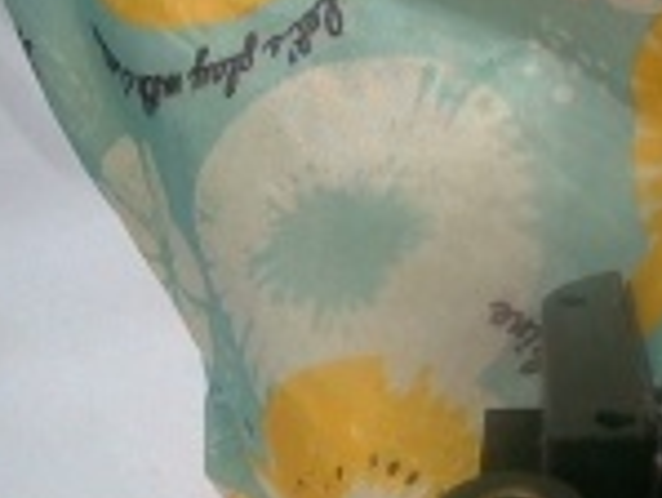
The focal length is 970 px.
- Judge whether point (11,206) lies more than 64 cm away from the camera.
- no
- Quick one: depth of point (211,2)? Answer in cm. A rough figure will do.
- 13 cm
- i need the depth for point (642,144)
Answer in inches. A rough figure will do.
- 4 in
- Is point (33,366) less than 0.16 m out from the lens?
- no
